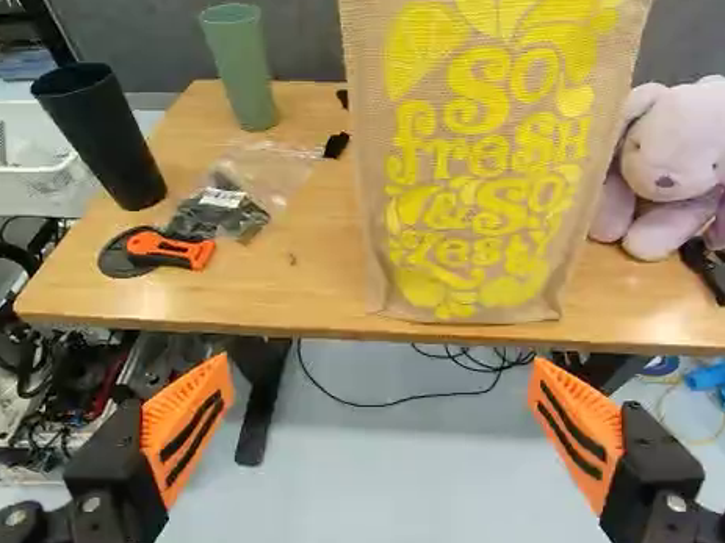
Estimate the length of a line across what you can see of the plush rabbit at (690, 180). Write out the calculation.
True size: about 17.8 cm
Endpoints: (680, 246), (707, 77)
Size in pixels = sqrt((707 - 680)^2 + (246 - 77)^2) = 171 px
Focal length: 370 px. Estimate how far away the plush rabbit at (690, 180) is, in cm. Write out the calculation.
Depth = focal length * true size / size in pixels = 370 * 17.8 / 171 = 38.5 cm
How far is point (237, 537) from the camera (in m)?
0.834
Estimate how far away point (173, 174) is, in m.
0.566
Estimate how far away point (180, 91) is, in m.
0.823
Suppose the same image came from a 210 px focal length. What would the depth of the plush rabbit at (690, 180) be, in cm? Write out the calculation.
Depth = focal length * true size / size in pixels = 210 * 17.8 / 171 = 21.9 cm
